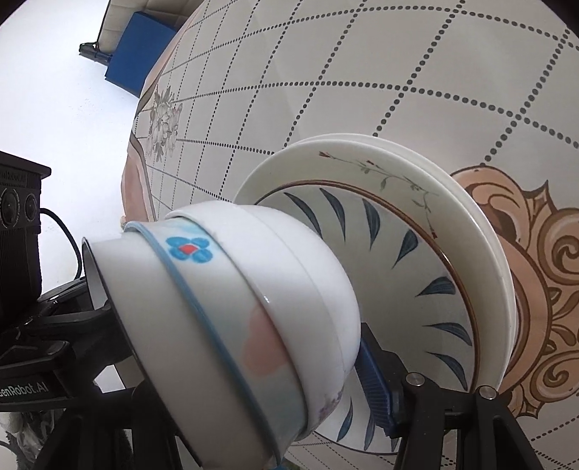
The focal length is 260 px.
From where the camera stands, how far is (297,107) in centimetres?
17.4

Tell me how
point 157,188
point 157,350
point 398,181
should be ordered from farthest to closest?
1. point 157,188
2. point 398,181
3. point 157,350

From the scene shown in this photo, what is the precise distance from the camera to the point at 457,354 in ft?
0.305

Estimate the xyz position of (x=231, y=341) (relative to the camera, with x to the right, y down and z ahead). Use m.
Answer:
(-0.014, 0.026, 0.060)

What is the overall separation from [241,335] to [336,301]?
0.124 ft

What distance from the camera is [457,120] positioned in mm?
103

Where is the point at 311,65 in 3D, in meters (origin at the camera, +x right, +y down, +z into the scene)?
(0.015, -0.120, 0.156)

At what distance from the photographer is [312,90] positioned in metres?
0.162

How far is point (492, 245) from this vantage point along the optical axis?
0.239ft

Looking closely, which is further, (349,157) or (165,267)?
(349,157)

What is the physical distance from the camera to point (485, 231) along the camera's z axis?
0.246 feet

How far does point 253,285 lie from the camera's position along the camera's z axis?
0.070 meters

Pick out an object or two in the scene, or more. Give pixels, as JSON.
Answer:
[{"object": "round table", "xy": [480, 77]}, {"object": "blue box", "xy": [135, 52]}, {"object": "tan ornament", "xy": [565, 290]}]

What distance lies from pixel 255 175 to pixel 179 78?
0.272 metres

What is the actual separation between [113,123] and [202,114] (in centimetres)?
75.2

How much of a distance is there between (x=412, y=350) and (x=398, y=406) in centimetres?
6.5

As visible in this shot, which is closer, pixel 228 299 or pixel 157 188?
pixel 228 299

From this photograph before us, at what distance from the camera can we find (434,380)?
107 millimetres
